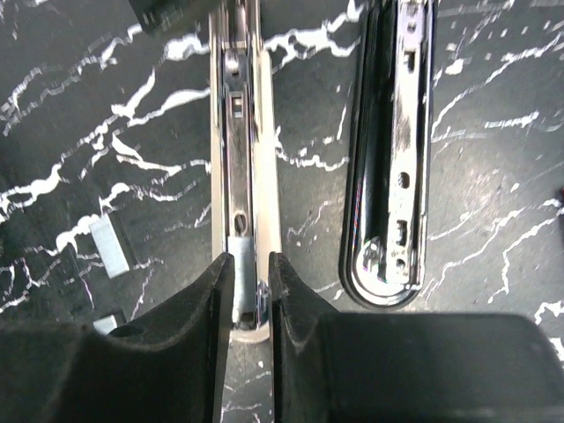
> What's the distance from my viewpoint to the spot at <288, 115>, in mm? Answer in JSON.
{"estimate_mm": 206}
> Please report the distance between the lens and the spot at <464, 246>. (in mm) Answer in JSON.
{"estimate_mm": 199}
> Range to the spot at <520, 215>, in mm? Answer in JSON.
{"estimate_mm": 198}
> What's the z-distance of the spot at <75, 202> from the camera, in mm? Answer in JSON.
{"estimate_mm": 208}
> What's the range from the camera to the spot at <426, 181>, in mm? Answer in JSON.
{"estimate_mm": 176}
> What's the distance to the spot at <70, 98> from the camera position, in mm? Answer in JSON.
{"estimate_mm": 211}
